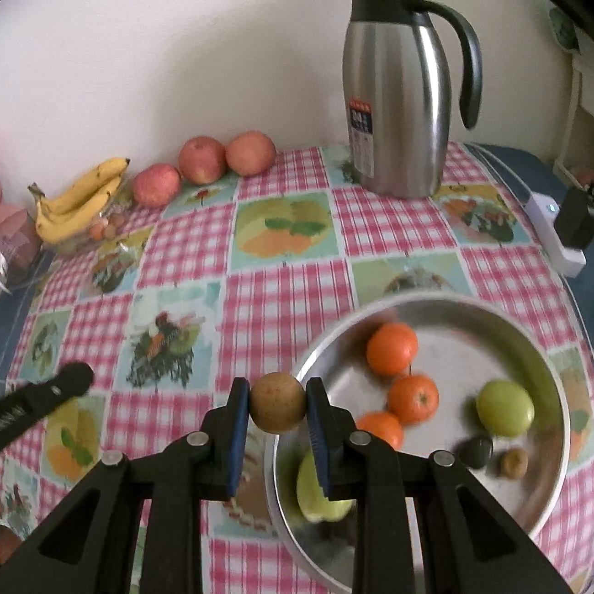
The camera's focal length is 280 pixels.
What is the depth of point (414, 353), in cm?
17.8
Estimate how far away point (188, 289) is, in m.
0.29
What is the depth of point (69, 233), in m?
0.35
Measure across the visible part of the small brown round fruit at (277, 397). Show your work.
Physical size: about 2.6 cm
Endpoints: (277, 372), (277, 434)
Apparent size = 434 - 372 = 62 px
